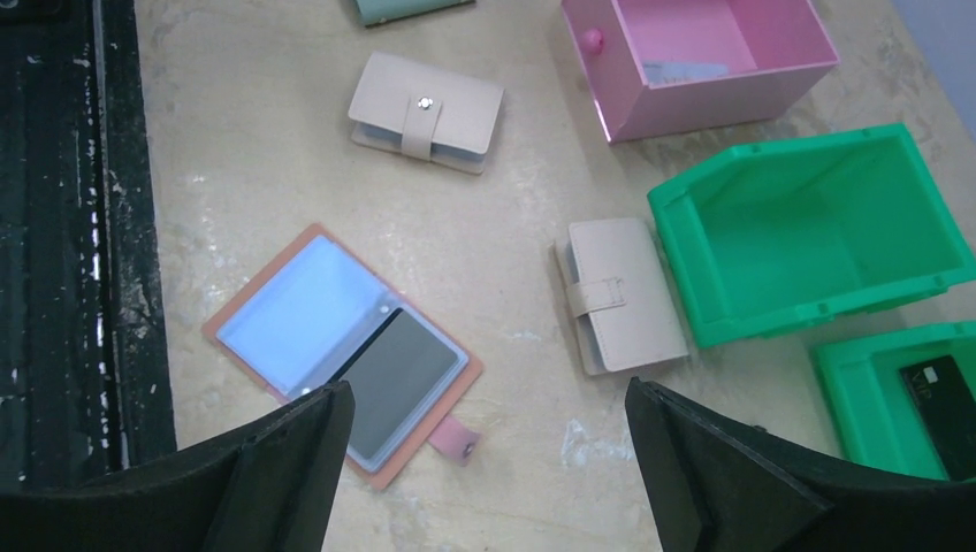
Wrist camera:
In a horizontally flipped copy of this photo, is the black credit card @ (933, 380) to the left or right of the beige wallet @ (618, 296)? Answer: Left.
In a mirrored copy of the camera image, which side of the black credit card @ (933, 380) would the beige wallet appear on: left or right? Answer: Right.
